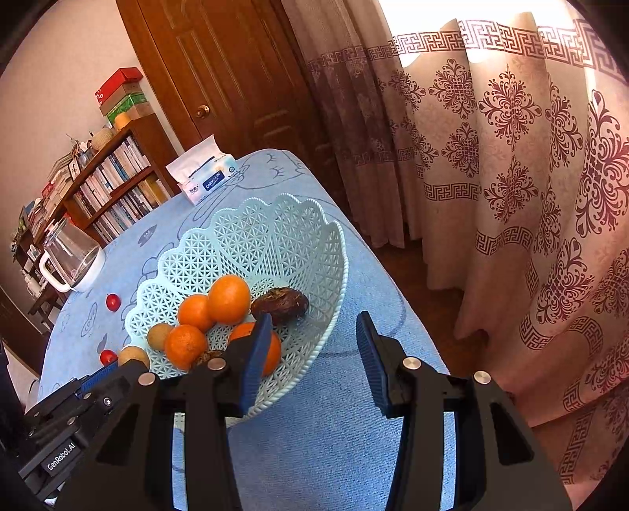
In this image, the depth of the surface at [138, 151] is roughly 36 inches.
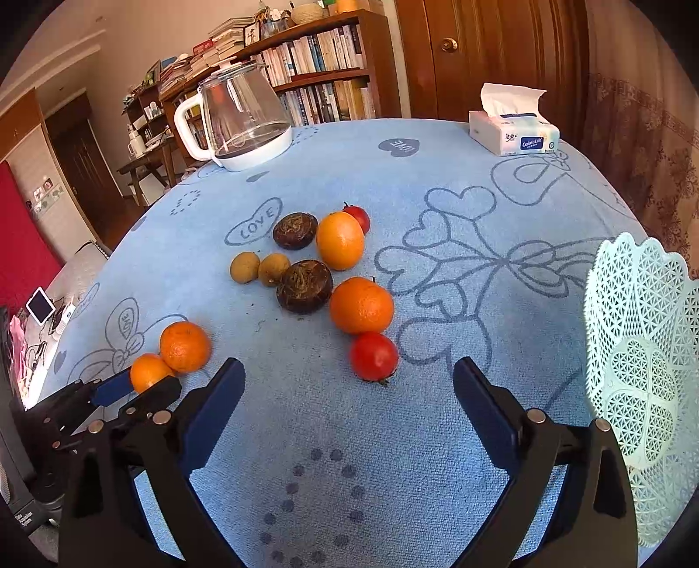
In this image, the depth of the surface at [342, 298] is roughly 6 inches.
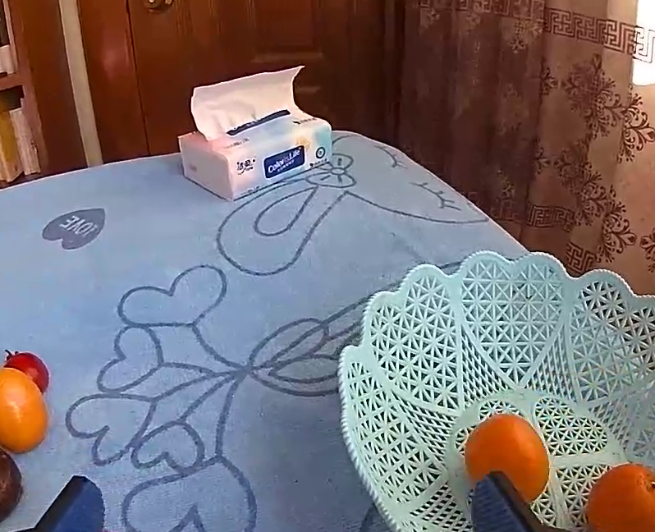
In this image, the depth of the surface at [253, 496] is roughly 8 inches.
